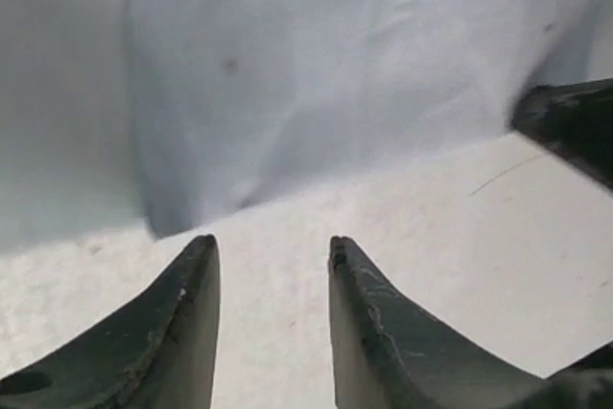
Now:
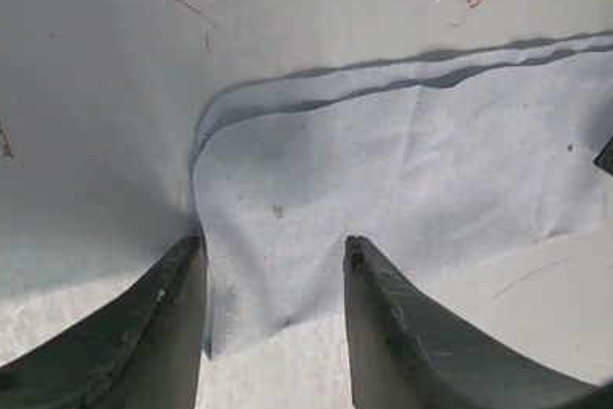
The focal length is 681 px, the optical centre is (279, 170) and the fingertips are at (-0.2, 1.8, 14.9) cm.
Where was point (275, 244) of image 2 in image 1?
[227, 107]
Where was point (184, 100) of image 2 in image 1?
out of view
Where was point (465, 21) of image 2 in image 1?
out of view
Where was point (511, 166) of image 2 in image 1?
[486, 41]
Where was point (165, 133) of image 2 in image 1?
out of view
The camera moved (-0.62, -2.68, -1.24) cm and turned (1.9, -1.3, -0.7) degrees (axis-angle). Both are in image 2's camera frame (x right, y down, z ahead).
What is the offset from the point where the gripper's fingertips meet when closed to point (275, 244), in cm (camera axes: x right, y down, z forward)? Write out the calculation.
Same point in image 1: (227, 107)
Lens distortion: small
With the camera's turn undone = (227, 107) rotated by (-1.9, 1.3, 0.7) degrees = (243, 129)
Parallax in y = 129 - 244 = -115 px
Pixels from centre = 129 - 170 = -41 px
Depth = (focal length · move down - pixels from centre · move ahead) / parallax = (681 · (-2.68) - (-41) · (-1.24)) / (-115) = (-1825.08 - 50.84) / (-115) = -1875.92 / (-115) = 16.3 cm
Right of the camera = (x - centre x) · depth / focal length = (275 - 279) · 16.3 / 681 = -0.1 cm
Down from the camera = (y - centre y) · depth / focal length = (244 - 170) · 16.3 / 681 = 1.8 cm
From the fingertips = (right, down, depth) - fingertips = (-0.1, 1.8, 16.3) - (-0.2, 1.8, 14.9) = (0.1, 0.0, 1.4) cm
Between the fingers? maybe
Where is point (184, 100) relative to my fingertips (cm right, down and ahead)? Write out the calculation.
Same point in image 1: out of view, so can't triangulate
Depth by eye ≈ 13.1 cm
Right of the camera = (x - centre x) · depth / focal length = (184 - 279) · 13.1 / 681 = -1.8 cm
Down from the camera = (y - centre y) · depth / focal length = (100 - 170) · 13.1 / 681 = -1.3 cm
From the fingertips = (right, down, depth) - fingertips = (-1.8, -1.3, 13.1) - (-0.2, 1.8, 14.9) = (-1.6, -3.1, -1.8) cm
Between the fingers? no
